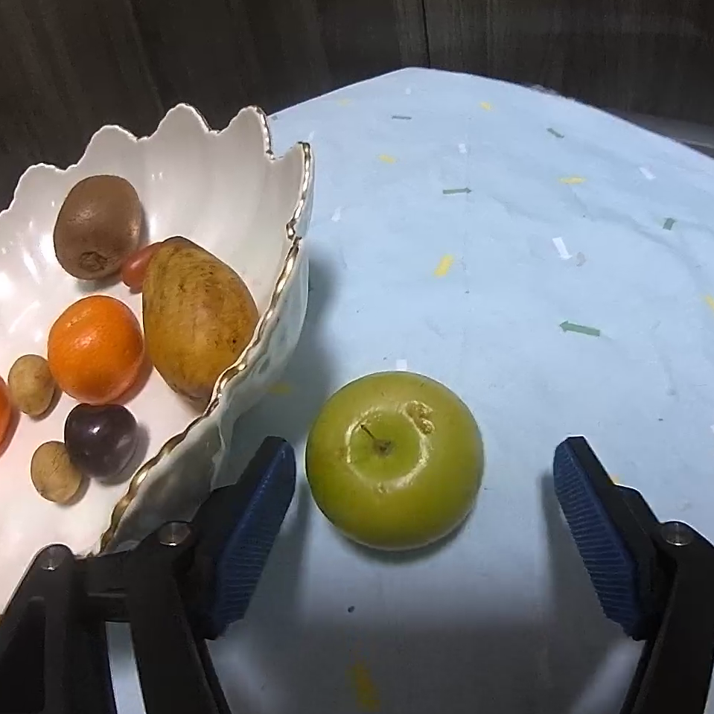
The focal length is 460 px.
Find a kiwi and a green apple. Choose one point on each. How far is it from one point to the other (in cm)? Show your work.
Kiwi: pixel (99, 222), depth ≈ 18.8 cm
Green apple: pixel (392, 458), depth ≈ 10.4 cm
Offset across the image ≈ 17.9 cm
Depth offset = 18.8 − 10.4 = 8.4 cm
Total distance = √(offset across the image² + depth offset²) = √(17.9² + 8.4²) = 19.8 cm
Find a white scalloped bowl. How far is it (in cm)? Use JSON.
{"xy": [243, 206], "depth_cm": 19.4}
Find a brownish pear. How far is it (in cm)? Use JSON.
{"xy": [198, 307], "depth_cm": 12.8}
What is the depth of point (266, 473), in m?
0.097
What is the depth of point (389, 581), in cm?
11.8
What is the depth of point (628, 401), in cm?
14.8
